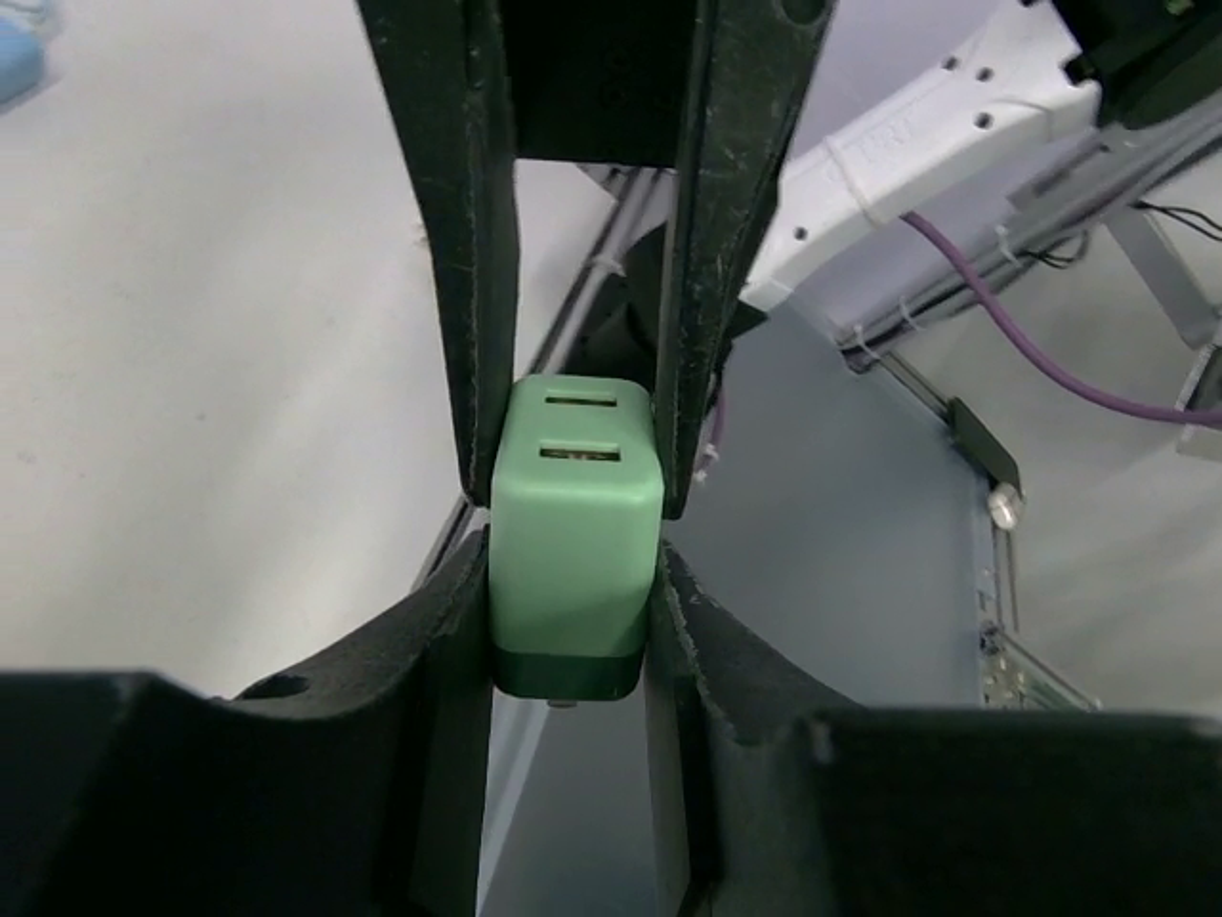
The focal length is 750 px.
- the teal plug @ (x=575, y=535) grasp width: 26 millimetres.
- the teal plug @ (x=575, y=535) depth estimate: 117 millimetres.
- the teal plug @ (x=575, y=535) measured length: 57 millimetres.
